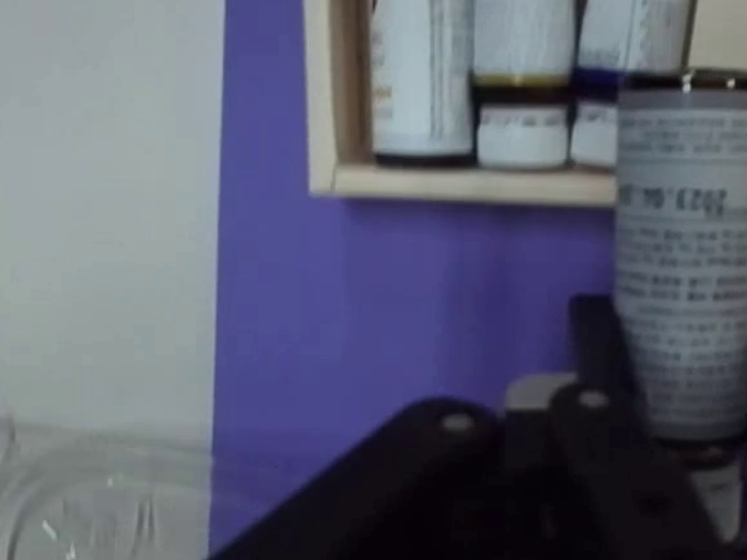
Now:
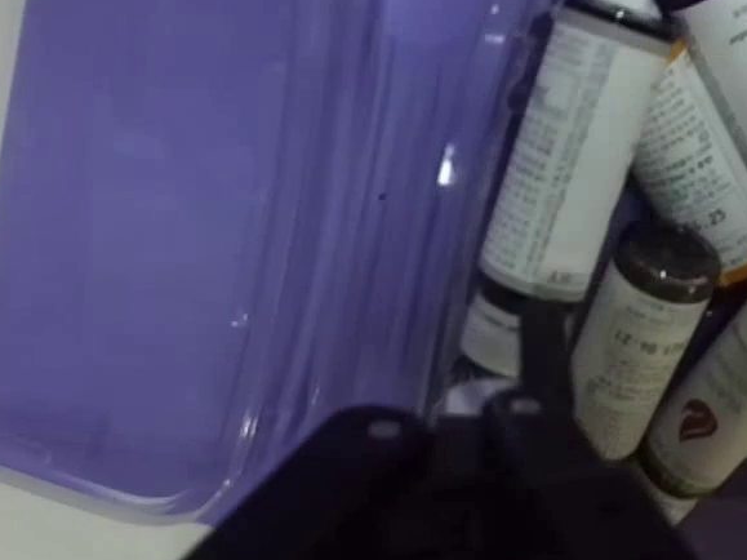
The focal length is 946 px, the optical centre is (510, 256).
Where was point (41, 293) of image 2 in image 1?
out of view
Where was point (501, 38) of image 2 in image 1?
out of view
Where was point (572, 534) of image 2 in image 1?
on the gripper
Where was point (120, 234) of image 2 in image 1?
out of view
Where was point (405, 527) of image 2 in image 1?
on the gripper
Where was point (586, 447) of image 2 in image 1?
on the gripper
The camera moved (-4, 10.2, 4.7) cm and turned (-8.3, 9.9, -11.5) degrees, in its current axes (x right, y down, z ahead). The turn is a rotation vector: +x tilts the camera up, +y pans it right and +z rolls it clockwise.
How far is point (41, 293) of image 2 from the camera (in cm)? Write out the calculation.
Same point in image 1: out of view, so can't triangulate
Depth: about 24.2 cm
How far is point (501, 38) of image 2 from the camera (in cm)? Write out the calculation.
Same point in image 1: out of view, so can't triangulate
Depth: about 22.4 cm
